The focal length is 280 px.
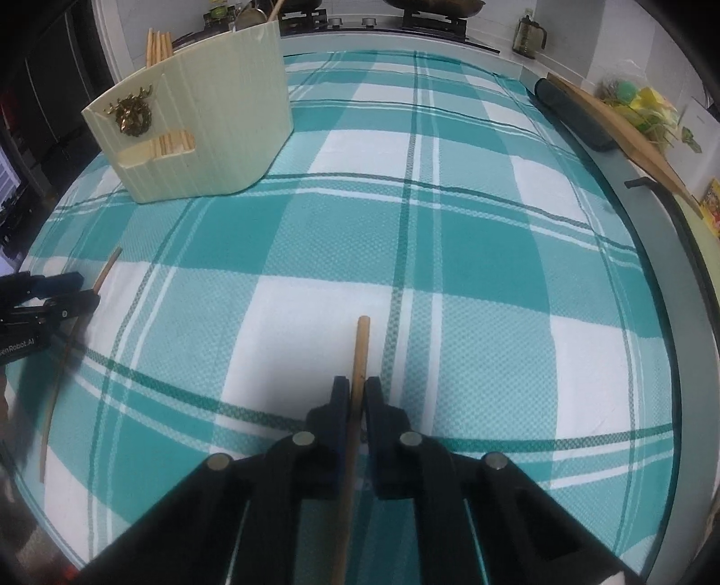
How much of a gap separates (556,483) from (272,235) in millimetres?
227

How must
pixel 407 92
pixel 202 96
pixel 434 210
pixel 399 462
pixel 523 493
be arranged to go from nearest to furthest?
pixel 523 493
pixel 399 462
pixel 202 96
pixel 434 210
pixel 407 92

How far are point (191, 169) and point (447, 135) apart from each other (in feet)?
0.775

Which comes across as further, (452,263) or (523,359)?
(452,263)

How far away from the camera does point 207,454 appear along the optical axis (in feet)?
0.363

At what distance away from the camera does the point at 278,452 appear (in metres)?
0.071

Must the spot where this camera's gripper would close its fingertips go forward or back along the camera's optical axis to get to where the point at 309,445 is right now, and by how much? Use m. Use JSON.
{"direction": "back", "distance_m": 0.054}

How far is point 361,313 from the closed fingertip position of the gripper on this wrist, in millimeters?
38

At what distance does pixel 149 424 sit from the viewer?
11.5 centimetres

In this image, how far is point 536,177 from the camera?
0.201 meters

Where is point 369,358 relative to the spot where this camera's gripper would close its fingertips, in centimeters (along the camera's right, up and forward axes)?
(0.6, 1.3, 0.4)

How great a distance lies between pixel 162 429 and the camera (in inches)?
4.50

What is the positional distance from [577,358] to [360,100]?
0.347 m

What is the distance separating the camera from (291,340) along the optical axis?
138 mm

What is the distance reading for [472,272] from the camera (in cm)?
15.4

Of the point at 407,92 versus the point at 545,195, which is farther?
the point at 407,92

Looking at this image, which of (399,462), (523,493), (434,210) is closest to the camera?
(523,493)

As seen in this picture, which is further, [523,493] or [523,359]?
[523,359]

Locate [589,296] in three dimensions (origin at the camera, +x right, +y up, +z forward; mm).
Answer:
(168, 11, 145)

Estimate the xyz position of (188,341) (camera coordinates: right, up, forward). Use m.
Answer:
(-0.095, -0.017, 0.137)

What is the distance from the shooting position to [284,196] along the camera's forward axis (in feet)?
0.607

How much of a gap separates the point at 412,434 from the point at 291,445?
0.038 m

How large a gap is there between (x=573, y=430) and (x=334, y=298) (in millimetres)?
158

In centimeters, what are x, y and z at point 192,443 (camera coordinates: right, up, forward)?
(-8.4, -6.8, 11.3)

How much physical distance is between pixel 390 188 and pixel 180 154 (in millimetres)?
161

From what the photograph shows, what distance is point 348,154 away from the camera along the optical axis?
0.208 m

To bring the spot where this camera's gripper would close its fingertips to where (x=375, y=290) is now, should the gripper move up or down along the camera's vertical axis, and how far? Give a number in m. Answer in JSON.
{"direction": "up", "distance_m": 0.048}
